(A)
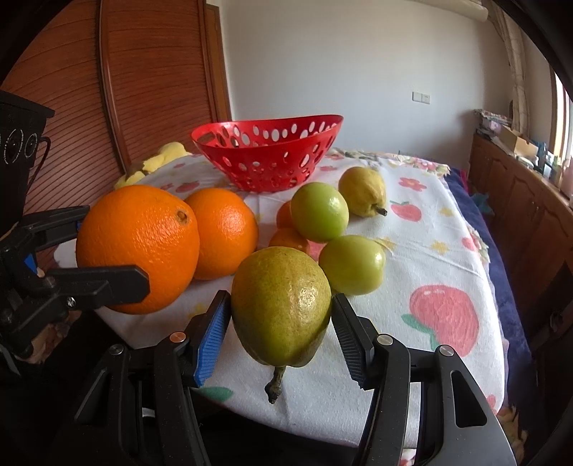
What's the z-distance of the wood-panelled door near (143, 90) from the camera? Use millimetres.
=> Roughly 704 millimeters from the viewpoint.
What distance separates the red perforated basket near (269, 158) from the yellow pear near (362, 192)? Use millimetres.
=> Just about 116 millimeters.
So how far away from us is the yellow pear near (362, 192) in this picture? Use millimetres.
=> It's about 233 millimeters away.
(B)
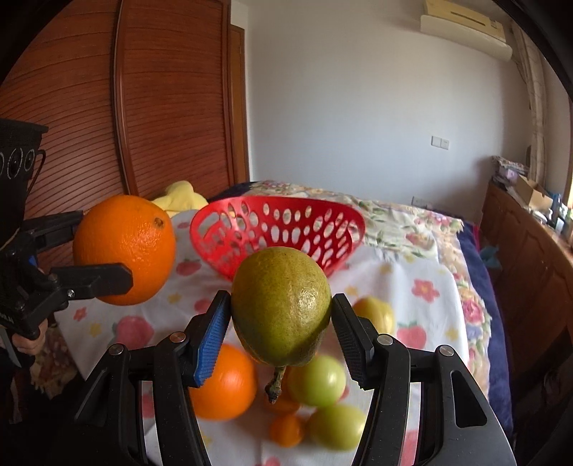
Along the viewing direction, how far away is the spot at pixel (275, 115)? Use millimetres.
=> Its depth is about 2005 millimeters.
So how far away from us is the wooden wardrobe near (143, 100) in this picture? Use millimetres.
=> Approximately 673 millimeters.
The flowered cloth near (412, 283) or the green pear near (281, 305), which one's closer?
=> Closer: the green pear
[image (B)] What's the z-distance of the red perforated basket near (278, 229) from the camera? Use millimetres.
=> I'd estimate 415 millimeters.
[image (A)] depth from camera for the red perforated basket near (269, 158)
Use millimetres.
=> The camera is 253 millimeters from the red perforated basket near (269, 158).
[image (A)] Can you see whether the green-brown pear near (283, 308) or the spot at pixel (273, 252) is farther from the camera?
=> Looks like the spot at pixel (273, 252).
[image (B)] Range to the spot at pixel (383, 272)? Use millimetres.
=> 345 millimeters or so.
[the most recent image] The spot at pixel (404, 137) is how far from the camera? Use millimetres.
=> Roughly 1557 millimeters from the viewpoint.
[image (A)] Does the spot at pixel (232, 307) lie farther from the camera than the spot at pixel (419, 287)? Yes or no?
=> no
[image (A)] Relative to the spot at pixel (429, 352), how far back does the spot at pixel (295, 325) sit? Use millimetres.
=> It's 29 millimeters deeper.
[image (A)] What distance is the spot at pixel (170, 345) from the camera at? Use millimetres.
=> Looks like 67 millimeters.
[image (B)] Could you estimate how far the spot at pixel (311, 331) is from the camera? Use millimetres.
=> Roughly 95 millimeters from the viewpoint.
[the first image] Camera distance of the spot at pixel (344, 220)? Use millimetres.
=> Around 175 millimeters.
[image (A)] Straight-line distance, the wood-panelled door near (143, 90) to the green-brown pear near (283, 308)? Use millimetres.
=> I'd say 1138 millimeters.
